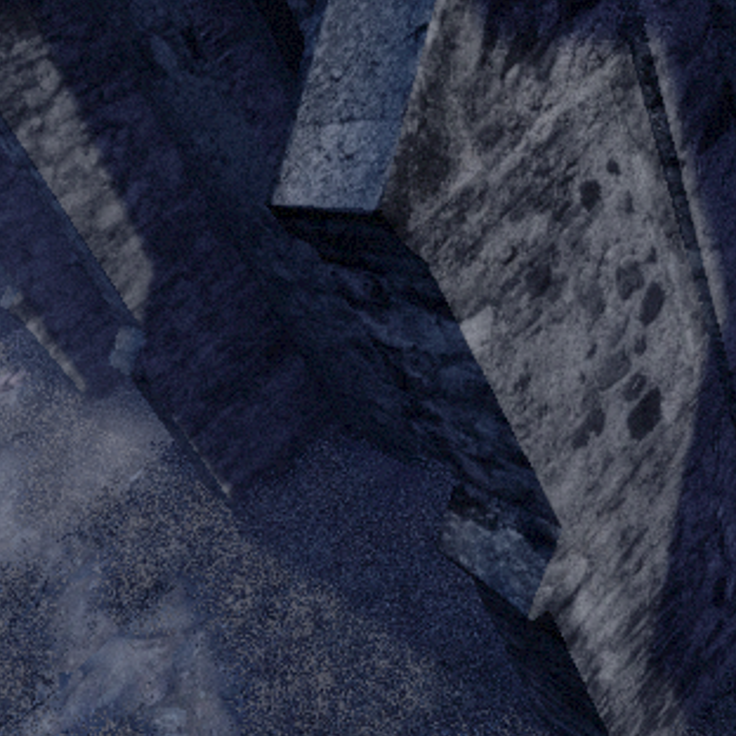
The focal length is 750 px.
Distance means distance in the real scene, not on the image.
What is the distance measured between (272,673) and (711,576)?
3.27 meters

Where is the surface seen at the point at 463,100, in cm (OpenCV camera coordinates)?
(28, -85, 245)

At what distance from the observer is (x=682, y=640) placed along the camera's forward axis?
4.13 m

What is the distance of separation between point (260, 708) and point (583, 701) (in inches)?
104

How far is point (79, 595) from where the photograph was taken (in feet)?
25.7

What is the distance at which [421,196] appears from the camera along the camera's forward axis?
242 cm

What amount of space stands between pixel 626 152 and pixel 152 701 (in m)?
5.79

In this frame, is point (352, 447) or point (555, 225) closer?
point (555, 225)

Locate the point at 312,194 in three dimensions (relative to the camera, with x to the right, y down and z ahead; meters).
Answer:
(-0.21, -0.60, 2.61)

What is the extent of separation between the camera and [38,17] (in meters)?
5.35

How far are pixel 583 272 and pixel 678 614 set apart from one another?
6.60 feet

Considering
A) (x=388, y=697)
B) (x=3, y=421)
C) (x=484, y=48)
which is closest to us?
(x=484, y=48)

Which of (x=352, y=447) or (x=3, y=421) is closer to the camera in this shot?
(x=352, y=447)

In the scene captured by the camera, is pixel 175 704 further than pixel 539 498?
Yes

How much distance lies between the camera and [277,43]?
490cm

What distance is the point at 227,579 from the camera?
22.1 ft

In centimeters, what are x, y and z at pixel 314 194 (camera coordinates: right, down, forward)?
(-20, -60, 260)

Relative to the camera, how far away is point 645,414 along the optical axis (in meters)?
3.47

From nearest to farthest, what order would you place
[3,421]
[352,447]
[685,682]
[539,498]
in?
[539,498]
[685,682]
[352,447]
[3,421]

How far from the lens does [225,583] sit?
6.69m

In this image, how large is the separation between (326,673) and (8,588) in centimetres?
463

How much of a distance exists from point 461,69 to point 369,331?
44.8 inches

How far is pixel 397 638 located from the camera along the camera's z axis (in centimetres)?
569
